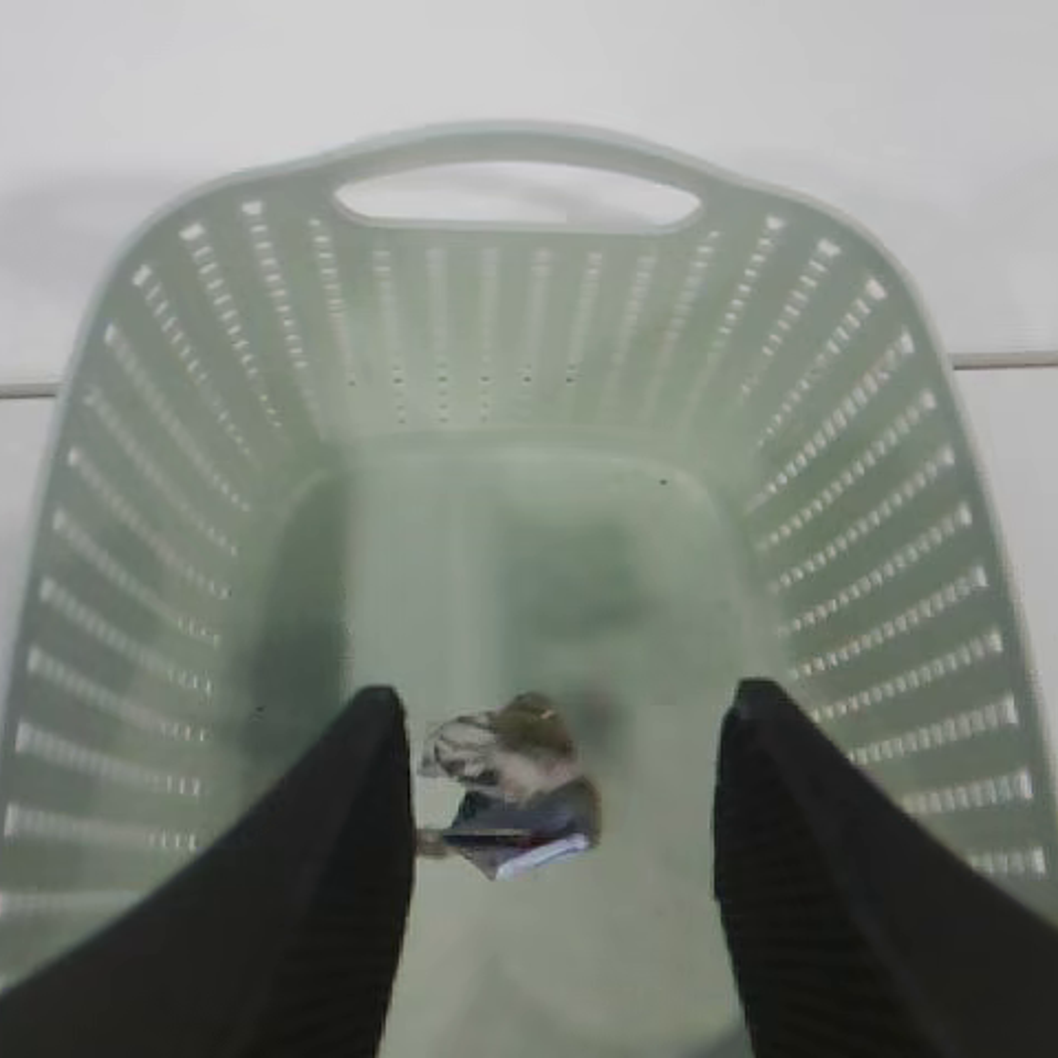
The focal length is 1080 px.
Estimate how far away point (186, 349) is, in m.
0.206
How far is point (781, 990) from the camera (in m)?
0.095
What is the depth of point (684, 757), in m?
0.251
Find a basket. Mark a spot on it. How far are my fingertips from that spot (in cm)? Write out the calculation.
Where the fingertips would meet: at (559, 714), depth ≈ 12.1 cm
Basket: at (525, 331), depth ≈ 23.8 cm
Forward = object depth − fingertip depth = 23.8 − 12.1 = 11.7 cm
Right of the fingertips ≈ -0.9 cm
Down from the fingertips ≈ -6.0 cm
Straight-line distance = √(forward² + right² + down²) = √(11.7² + (-0.9)² + (-6.0)²) = 13.2 cm
